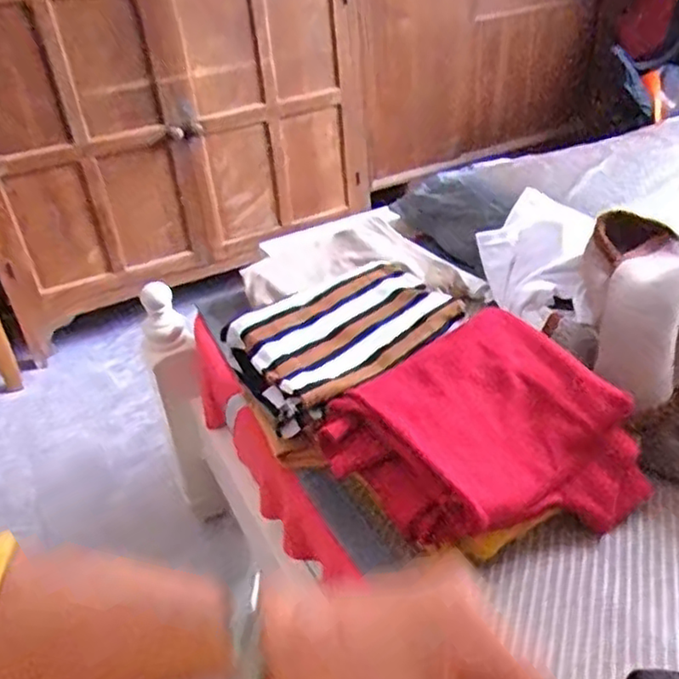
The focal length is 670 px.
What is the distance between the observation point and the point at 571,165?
101.3 centimetres

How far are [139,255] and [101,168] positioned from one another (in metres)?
0.33

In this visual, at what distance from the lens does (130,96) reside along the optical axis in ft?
4.49

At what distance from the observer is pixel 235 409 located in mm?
892

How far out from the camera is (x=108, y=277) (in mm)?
1524

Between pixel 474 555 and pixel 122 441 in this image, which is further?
pixel 122 441

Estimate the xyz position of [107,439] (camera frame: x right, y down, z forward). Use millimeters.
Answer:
(-491, 212, 1426)

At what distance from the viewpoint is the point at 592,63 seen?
5.886ft

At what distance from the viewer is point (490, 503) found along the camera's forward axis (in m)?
0.58

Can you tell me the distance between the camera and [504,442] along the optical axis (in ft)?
2.00

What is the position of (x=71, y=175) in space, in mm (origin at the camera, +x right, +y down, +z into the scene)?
(-544, -332, 1362)

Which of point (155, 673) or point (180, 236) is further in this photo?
point (180, 236)

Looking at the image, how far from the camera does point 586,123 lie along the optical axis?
6.149ft

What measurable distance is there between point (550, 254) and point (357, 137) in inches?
37.33

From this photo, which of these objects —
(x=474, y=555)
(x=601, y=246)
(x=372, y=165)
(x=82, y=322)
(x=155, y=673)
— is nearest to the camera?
(x=155, y=673)

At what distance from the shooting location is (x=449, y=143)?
1868 mm

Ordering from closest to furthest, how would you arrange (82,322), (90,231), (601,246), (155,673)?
(155,673)
(601,246)
(90,231)
(82,322)

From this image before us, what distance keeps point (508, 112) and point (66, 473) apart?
147.3 centimetres

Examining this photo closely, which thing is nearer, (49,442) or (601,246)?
(601,246)

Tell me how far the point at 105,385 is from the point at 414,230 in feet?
2.85

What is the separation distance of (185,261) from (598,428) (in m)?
1.24

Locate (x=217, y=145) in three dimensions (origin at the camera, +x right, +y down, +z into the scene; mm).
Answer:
(-269, -428, 1481)

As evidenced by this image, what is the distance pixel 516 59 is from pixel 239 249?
0.90 metres
